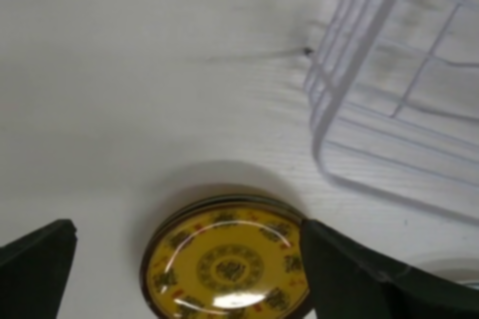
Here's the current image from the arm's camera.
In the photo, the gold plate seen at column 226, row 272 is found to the right of the gripper.
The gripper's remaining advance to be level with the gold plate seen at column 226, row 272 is six centimetres.
